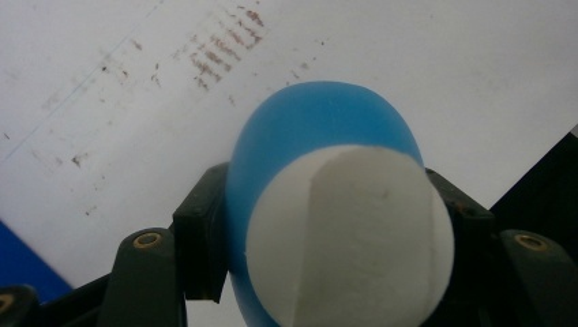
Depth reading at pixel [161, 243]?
69 millimeters

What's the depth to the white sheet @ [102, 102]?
234 millimeters

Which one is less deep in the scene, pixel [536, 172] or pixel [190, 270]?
Pixel [190, 270]

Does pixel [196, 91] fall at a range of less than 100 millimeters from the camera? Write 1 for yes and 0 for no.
0

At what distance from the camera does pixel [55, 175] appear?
234 millimeters

